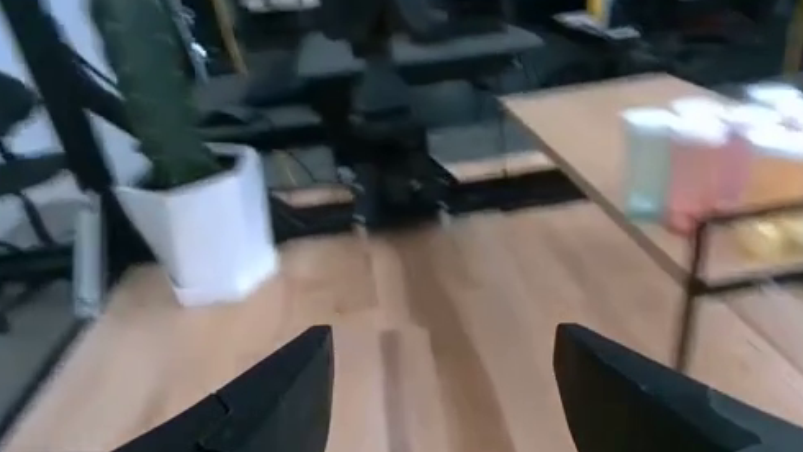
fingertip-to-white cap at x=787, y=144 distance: 226 millimeters
